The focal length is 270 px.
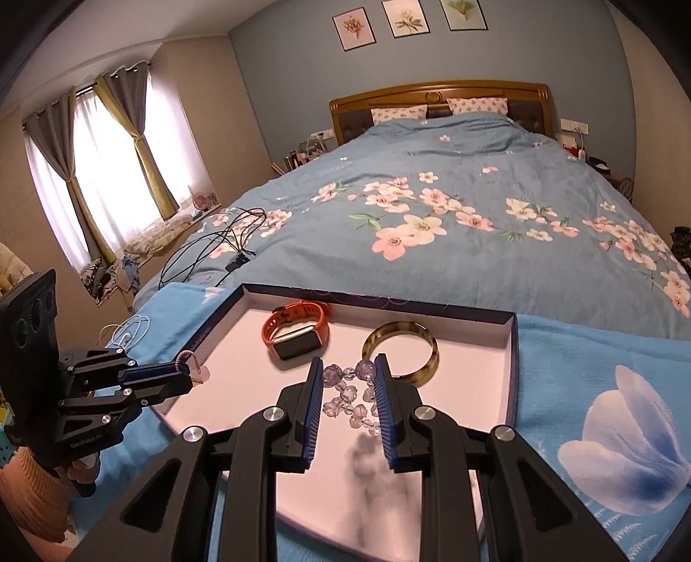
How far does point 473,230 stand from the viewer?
46.0cm

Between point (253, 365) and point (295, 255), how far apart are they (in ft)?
1.002

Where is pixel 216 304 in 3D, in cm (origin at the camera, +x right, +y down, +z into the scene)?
(-18.2, 0.6, 33.9)

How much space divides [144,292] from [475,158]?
1.455m

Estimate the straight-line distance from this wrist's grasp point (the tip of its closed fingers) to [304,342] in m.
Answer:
0.110

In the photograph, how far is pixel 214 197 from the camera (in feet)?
7.080

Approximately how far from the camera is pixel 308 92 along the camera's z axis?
1.879 meters

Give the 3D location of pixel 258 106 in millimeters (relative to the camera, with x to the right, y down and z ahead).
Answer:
(-939, -2043, 2151)

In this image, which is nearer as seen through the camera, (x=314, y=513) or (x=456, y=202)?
(x=314, y=513)

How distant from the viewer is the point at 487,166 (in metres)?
0.813

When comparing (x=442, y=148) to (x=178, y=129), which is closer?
(x=442, y=148)

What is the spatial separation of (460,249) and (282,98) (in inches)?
102.88

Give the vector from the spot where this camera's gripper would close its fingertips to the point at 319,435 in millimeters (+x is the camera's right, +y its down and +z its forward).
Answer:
(-21, 63, 47)

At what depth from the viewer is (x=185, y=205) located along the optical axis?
219.1cm

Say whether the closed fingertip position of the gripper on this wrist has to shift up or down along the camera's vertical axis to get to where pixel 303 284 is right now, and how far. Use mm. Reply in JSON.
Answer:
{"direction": "up", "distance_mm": 62}

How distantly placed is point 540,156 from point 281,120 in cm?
237.4

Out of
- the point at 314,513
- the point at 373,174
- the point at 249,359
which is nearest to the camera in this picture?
the point at 314,513

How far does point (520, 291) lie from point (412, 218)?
26.2 cm

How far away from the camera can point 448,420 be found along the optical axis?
73 millimetres

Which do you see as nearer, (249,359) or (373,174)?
(249,359)

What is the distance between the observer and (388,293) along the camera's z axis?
395 millimetres

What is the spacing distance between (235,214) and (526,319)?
1118mm

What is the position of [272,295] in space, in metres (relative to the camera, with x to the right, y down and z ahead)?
(-0.085, -0.004, 0.296)

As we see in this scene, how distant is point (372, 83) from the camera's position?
1.630 metres

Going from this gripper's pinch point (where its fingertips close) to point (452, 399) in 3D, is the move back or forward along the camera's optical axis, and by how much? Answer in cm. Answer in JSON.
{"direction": "forward", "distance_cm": 4.2}

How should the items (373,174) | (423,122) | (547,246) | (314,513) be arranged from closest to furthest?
(314,513) < (547,246) < (373,174) < (423,122)

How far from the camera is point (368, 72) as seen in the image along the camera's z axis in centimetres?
156.5
